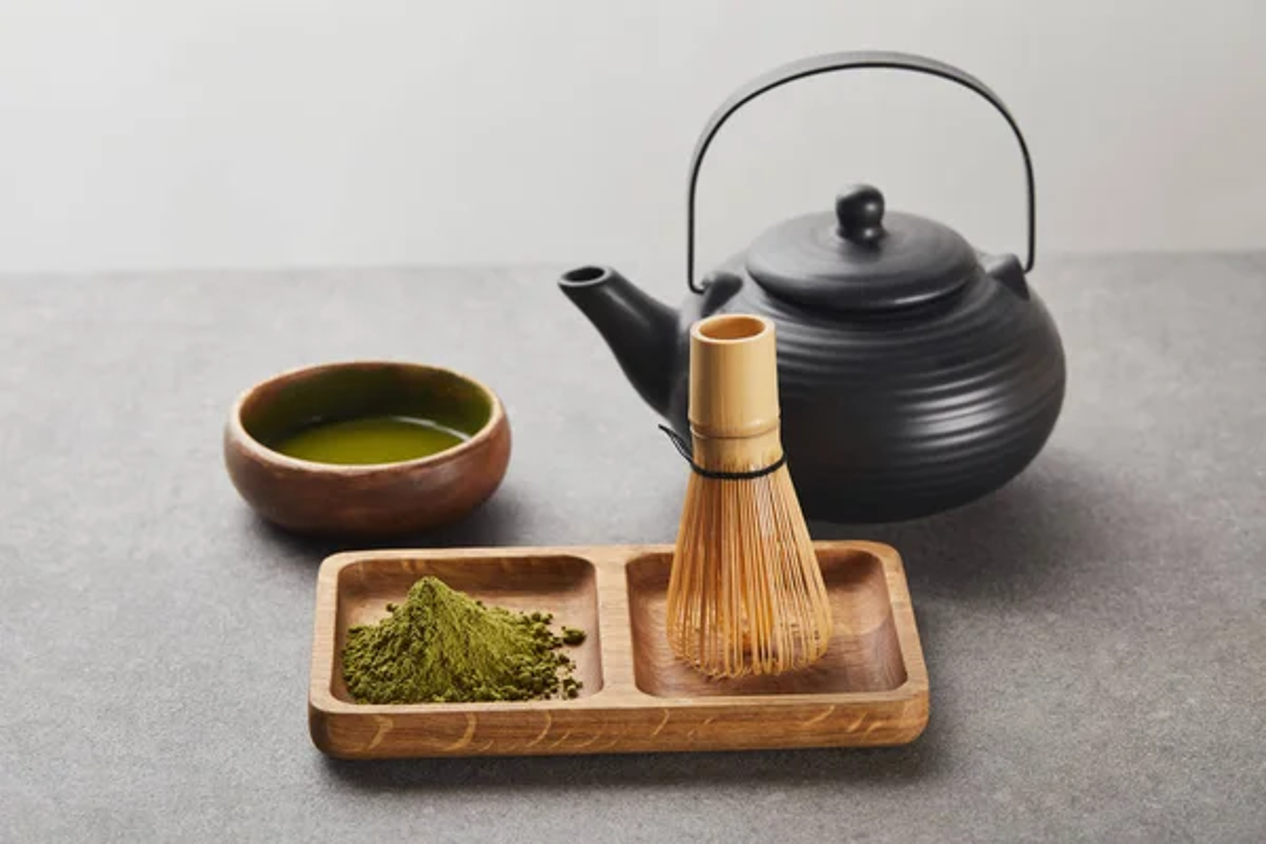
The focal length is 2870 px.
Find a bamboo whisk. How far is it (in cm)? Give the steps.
Pixel: (743, 518)
Edges: (731, 315), (752, 669)
Size in pixels = sqrt((752 - 731)^2 + (669 - 315)^2) = 355 px
Actual size: about 11.0 cm
Distance from the camera = focal length * actual size / size in pixels = 2870 * 11.0 / 355 = 88.9 cm
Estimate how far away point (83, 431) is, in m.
1.09
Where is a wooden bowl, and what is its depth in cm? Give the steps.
Pixel: (366, 482)
Edges: (224, 452), (509, 446)
Size in pixels = sqrt((509 - 224)^2 + (452 - 446)^2) = 285 px
Actual size: about 9.8 cm
Distance from the camera = focal length * actual size / size in pixels = 2870 * 9.8 / 285 = 98.7 cm
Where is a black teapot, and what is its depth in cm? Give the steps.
Pixel: (864, 336)
Edges: (577, 269), (1053, 425)
Size in pixels = sqrt((1053 - 577)^2 + (425 - 269)^2) = 501 px
Actual size: about 16.9 cm
Distance from the camera = focal length * actual size / size in pixels = 2870 * 16.9 / 501 = 96.8 cm
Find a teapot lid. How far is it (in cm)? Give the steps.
Pixel: (861, 256)
Edges: (747, 256), (975, 256)
Size in pixels = 975 - 747 = 228 px
Actual size: about 7.7 cm
Distance from the camera = focal length * actual size / size in pixels = 2870 * 7.7 / 228 = 96.9 cm
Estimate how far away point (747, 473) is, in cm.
88.1
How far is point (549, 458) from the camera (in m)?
1.07
